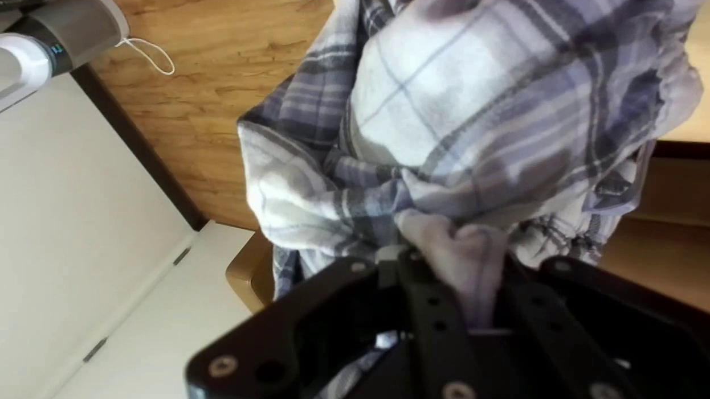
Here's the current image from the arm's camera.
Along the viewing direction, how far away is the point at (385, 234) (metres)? Close to 0.156 metres.
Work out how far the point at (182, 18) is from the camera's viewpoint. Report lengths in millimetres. Close to 1537 millimetres.
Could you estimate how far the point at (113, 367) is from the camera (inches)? It's about 79.6 inches away.
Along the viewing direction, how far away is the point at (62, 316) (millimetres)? 2037 millimetres.
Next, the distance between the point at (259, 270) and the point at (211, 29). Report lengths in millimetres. Roughly 977 millimetres in a straight line.
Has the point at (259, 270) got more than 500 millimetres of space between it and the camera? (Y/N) Y.
